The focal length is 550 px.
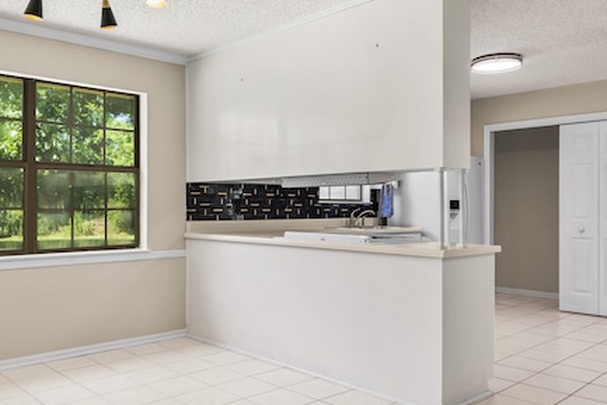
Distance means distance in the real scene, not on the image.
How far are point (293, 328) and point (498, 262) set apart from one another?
4.81m

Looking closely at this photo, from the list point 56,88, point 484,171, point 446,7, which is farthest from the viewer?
point 484,171

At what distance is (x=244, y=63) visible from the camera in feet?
15.5

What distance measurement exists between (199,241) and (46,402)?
2.06 meters

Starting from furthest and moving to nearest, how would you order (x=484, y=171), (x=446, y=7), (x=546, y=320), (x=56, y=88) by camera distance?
(x=484, y=171), (x=546, y=320), (x=56, y=88), (x=446, y=7)

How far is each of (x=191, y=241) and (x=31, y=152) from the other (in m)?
1.64

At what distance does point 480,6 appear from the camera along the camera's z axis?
3997 millimetres

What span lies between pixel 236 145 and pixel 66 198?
1511 mm

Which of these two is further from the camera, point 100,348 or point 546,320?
point 546,320

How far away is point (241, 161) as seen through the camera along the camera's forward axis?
4785 millimetres

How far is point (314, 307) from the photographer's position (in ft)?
13.3

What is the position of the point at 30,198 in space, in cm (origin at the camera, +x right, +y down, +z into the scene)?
(-219, -3, 425)

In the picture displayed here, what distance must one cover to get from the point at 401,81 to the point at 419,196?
3.02 m

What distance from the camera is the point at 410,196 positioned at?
6.52 m

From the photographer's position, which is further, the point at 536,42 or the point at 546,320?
the point at 546,320

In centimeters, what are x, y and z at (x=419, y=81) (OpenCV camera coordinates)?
(71, -74, 348)

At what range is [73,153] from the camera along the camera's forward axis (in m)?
4.55

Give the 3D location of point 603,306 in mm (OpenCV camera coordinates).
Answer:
(3299, 1149, 6408)

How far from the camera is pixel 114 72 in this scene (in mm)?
4732

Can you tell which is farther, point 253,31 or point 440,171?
point 253,31

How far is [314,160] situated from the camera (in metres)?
4.17

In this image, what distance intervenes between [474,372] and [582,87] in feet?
14.2

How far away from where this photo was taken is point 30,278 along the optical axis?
165 inches
